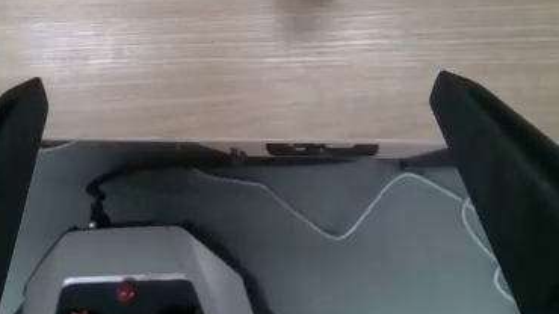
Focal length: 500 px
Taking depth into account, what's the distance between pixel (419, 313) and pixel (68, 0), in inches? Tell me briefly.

The Euclidean distance from pixel (419, 313) to pixel (68, 0) measures 37.8 in.

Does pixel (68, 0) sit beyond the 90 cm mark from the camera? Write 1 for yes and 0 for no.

0

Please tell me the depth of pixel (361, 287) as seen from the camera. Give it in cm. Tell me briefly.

Pixel (361, 287) is at a depth of 111.9 cm.

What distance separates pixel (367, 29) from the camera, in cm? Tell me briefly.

Looking through the camera, pixel (367, 29) is about 40.0 cm away.

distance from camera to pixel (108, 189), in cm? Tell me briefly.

The camera sees pixel (108, 189) at a depth of 115.4 cm.

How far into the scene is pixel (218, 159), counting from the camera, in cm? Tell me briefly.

Along the camera's viewing axis, pixel (218, 159) is 115.5 cm out.

